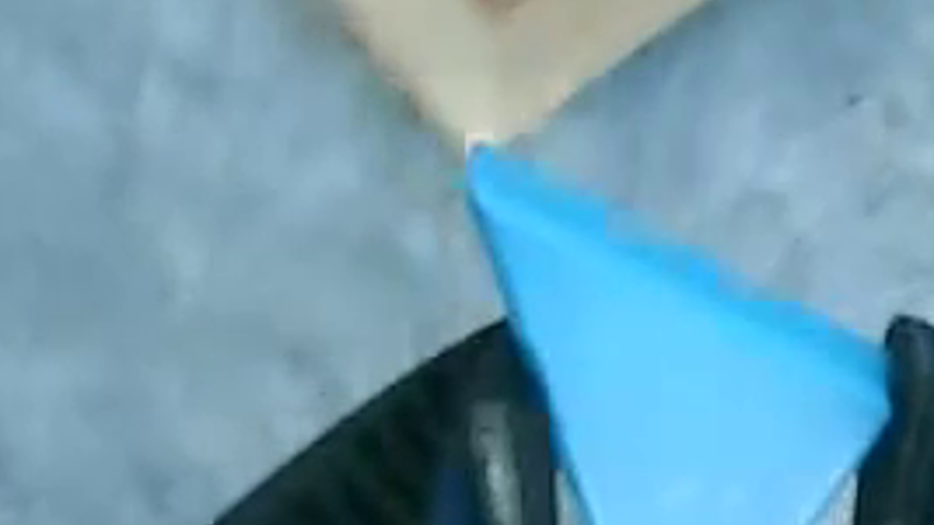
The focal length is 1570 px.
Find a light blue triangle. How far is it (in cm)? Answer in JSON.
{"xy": [718, 411], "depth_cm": 11.6}
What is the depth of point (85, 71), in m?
0.145
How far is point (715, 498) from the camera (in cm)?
11.6
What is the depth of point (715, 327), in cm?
11.7
